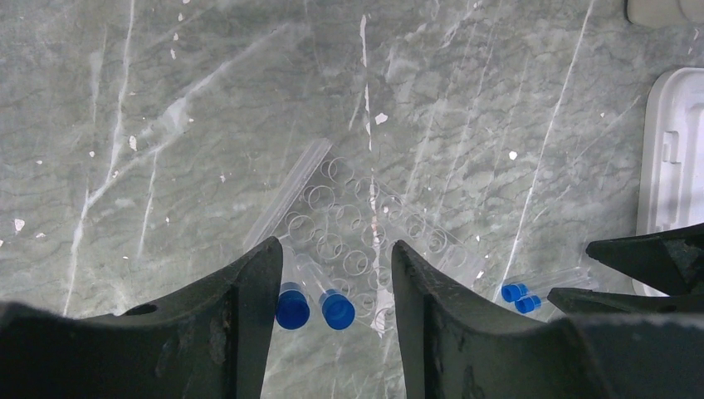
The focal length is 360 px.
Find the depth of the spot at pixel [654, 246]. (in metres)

approximately 0.253 m

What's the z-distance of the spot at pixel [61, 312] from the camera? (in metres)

approximately 0.189 m

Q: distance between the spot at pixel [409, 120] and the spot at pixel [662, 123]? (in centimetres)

approximately 23.9 cm

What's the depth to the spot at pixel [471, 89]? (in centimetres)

approximately 25.2 cm

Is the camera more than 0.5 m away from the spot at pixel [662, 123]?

no

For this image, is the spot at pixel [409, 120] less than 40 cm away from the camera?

yes

